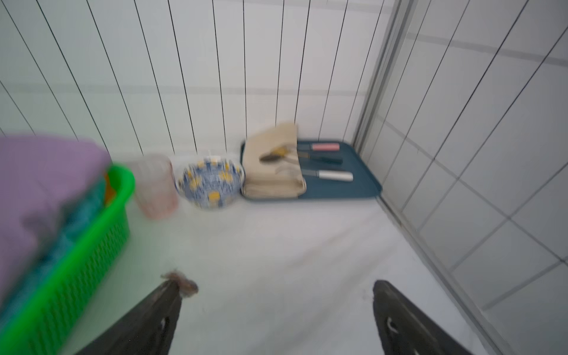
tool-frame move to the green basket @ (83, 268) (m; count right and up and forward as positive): [-0.22, -0.09, 0.09]
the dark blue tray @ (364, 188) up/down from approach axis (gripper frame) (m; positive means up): -0.13
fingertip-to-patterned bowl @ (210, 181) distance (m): 0.34
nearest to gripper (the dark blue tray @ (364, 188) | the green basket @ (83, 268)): green basket
